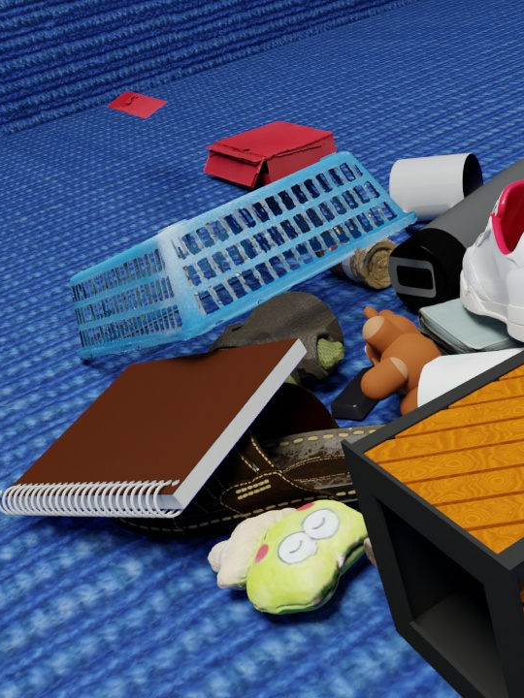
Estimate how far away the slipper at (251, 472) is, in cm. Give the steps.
Edge pixels: (113, 519), (377, 426)
Actual span across the view: about 21.1 cm
Apparent span = sqrt((377 - 113)^2 + (519 - 426)^2) = 280 px
Focal length: about 890 px
Distance from the camera = focal length * actual span / apparent span = 890 * 21.1 / 280 = 67.1 cm
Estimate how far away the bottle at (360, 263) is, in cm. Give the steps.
Edge pixels: (329, 268), (388, 268)
Actual span across the view: about 6.6 cm
Apparent span = 388 - 329 = 59 px
Distance from the camera = focal length * actual span / apparent span = 890 * 6.6 / 59 = 99.6 cm
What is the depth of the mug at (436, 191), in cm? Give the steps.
Edge pixels: (389, 183), (483, 183)
Actual span across the view: about 11.7 cm
Apparent span = 483 - 389 = 94 px
Distance from the camera = focal length * actual span / apparent span = 890 * 11.7 / 94 = 110.8 cm
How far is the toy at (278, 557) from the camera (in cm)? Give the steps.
Edge pixels: (216, 578), (369, 543)
Actual span across the view: about 10.3 cm
Apparent span = sqrt((369 - 216)^2 + (578 - 543)^2) = 157 px
Distance from the camera = focal length * actual span / apparent span = 890 * 10.3 / 157 = 58.4 cm
